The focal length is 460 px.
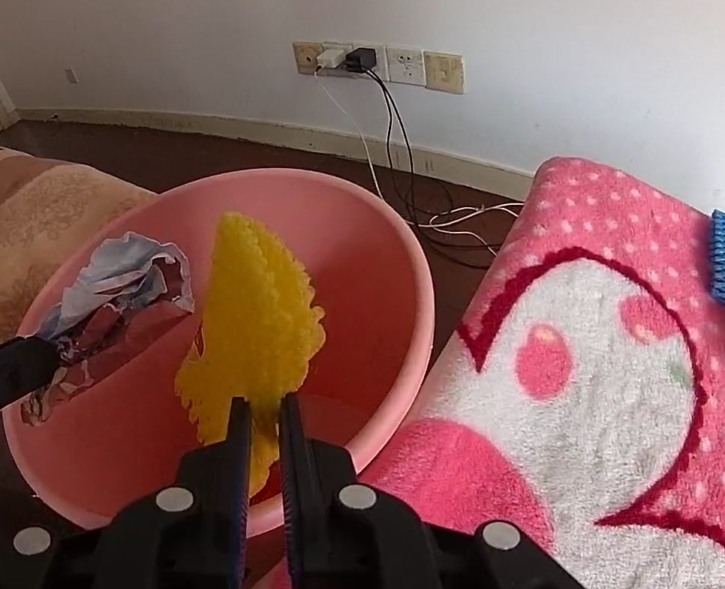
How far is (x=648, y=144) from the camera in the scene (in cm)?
72.8

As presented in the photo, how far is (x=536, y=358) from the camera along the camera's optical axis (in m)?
0.19

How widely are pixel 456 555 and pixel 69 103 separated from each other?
240.7cm

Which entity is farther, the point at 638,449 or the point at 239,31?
the point at 239,31

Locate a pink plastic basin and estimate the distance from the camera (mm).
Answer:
(375, 266), 231 mm

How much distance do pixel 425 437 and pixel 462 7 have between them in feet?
2.76

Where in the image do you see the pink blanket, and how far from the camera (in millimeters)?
(608, 424), 171 millimeters

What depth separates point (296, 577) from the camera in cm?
6.7

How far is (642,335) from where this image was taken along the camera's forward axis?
0.633ft

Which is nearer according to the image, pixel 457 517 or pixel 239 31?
pixel 457 517

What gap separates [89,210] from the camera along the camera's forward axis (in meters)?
0.31

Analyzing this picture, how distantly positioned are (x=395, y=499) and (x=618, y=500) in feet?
0.42

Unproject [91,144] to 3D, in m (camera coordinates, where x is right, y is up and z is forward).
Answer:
(-1.114, 0.649, 1.635)

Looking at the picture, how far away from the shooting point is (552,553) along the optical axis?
0.14 metres

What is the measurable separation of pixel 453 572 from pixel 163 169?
1.52 meters

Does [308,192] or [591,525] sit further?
[308,192]

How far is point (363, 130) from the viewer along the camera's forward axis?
1103mm

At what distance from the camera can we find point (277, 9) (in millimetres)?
940

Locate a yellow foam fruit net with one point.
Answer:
(255,311)

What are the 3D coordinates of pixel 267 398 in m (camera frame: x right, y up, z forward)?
(-0.025, -0.028, 0.119)
